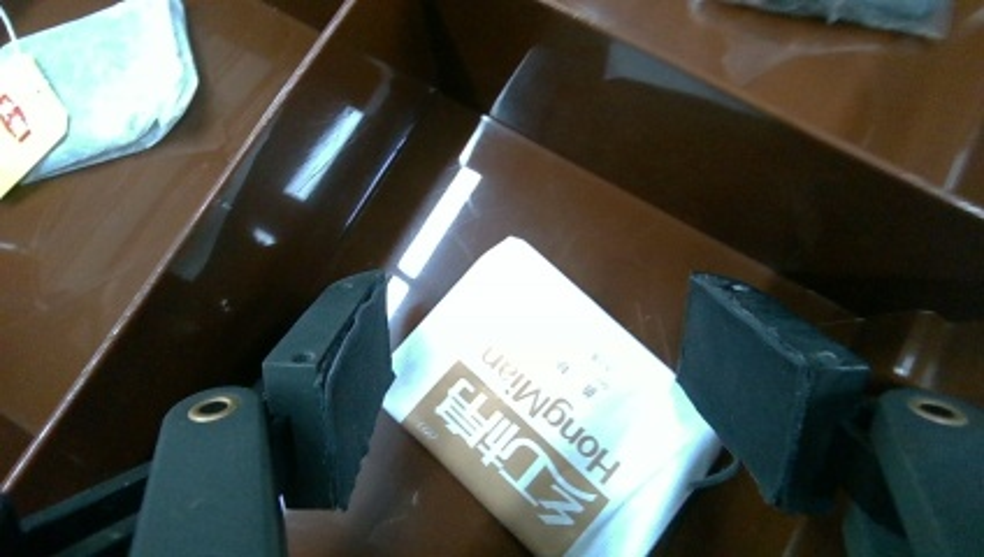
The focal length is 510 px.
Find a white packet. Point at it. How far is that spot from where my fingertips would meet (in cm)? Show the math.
Where the fingertips would meet: pixel (535, 312), depth: about 11.4 cm
White packet: pixel (541, 402), depth: about 10.9 cm
Ahead = object depth - fingertip depth = 10.9 - 11.4 = -0.5 cm
Right of the fingertips: about 0.1 cm
Down from the fingertips: about 1.9 cm
Straight-line distance = sqrt(ahead^2 + right^2 + down^2) = sqrt((-0.5)^2 + 0.1^2 + 1.9^2) = 2.0 cm
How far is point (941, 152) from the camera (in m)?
0.122
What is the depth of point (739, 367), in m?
0.077
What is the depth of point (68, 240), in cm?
12.5
